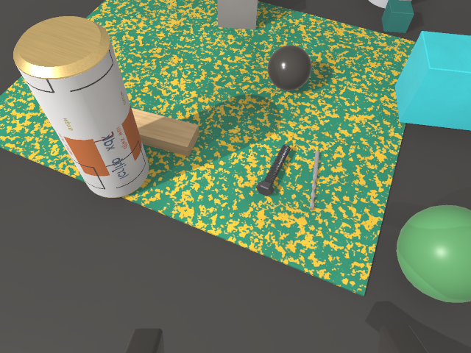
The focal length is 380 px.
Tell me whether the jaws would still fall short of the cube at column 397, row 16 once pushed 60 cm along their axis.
nope
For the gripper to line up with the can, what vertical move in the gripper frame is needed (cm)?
7.1 up
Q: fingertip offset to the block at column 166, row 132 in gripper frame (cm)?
7.3 left; 3.6 up; 22.3 forward
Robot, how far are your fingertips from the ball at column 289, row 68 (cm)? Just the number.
27.4
